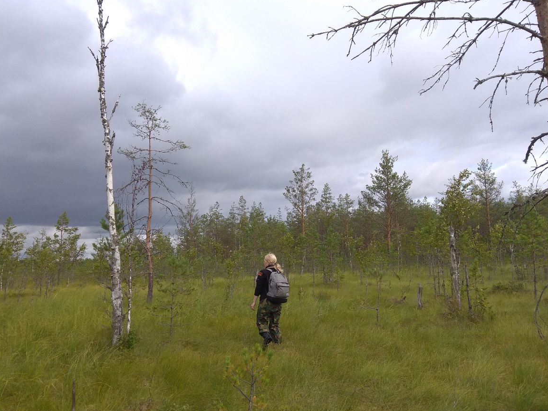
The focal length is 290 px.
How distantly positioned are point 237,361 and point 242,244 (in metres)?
21.1

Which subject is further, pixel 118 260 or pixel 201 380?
pixel 118 260

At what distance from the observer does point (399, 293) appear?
48.1 feet

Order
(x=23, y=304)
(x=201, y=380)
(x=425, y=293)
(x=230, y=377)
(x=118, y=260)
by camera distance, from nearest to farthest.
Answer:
1. (x=230, y=377)
2. (x=201, y=380)
3. (x=118, y=260)
4. (x=23, y=304)
5. (x=425, y=293)

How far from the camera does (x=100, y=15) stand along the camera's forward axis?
209 inches

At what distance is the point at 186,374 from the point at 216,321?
10.3 feet

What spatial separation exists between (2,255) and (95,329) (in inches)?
503

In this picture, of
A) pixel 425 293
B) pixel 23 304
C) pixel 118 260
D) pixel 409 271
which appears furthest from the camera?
pixel 409 271

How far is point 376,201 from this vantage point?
2527cm

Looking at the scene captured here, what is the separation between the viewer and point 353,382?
4421 millimetres

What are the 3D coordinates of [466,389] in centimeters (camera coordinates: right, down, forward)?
(273, 263, 421)

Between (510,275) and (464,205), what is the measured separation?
20.1 meters

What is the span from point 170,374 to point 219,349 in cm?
143

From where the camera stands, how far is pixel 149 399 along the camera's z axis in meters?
3.45

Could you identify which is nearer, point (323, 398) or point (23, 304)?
point (323, 398)

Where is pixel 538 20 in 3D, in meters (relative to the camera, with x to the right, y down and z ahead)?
(2.80, -1.96, 3.17)

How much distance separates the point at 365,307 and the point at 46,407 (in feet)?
27.1

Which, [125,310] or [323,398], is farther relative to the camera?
[125,310]

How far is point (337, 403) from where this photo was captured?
3.74m

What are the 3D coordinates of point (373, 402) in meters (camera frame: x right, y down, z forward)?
(1.33, 2.62, 3.91)

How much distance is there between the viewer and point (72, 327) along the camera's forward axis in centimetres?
523

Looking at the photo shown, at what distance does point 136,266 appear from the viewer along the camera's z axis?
19.2 feet

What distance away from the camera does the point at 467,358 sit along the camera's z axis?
5485mm
